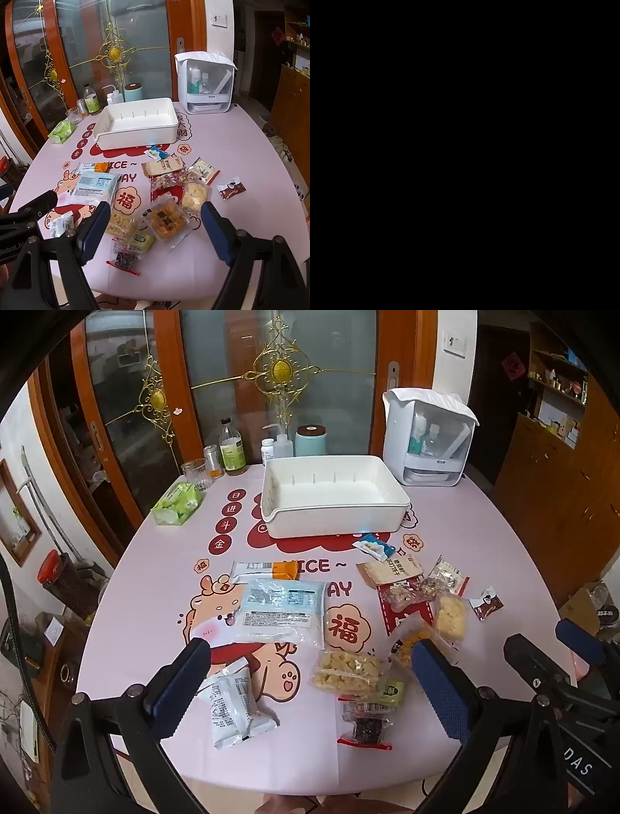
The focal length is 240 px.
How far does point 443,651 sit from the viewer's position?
308 mm

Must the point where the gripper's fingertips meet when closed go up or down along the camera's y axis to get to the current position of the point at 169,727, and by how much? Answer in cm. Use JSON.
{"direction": "down", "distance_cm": 2.1}

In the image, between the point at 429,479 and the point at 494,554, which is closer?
the point at 494,554

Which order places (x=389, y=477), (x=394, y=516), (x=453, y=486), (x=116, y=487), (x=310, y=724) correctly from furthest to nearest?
(x=116, y=487)
(x=453, y=486)
(x=389, y=477)
(x=394, y=516)
(x=310, y=724)

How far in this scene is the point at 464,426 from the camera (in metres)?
0.486

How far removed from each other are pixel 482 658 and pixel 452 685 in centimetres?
37.4

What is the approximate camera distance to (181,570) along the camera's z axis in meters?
0.461

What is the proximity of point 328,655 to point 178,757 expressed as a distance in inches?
11.31

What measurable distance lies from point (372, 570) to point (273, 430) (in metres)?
0.587

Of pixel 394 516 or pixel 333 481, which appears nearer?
pixel 394 516

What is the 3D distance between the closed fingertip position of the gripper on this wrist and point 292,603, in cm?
24.8

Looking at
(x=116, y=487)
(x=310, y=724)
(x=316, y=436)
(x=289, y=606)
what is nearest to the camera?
(x=310, y=724)

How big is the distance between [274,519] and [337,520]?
12.8cm

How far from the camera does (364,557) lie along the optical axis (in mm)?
470

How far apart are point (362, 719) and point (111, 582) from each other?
61.4 centimetres

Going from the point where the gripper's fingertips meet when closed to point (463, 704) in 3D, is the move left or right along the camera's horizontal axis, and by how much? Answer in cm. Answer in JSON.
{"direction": "right", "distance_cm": 5.2}

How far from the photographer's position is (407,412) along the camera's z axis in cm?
47.1

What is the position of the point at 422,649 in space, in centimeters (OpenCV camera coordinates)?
(5.2, 3.5, 9.5)

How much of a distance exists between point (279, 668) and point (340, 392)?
30.22 inches

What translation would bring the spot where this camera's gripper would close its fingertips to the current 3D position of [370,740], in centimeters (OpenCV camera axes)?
(8.2, 18.4, 11.9)

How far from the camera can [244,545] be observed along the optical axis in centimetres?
50.1

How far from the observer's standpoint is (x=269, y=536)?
0.515 meters

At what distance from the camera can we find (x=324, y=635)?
0.353m

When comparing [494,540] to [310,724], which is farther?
[494,540]

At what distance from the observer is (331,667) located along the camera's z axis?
30.9cm

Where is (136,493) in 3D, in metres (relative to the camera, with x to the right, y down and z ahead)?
(-0.787, -0.366, 0.842)

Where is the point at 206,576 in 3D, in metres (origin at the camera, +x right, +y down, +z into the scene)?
(-0.203, 0.008, 0.448)
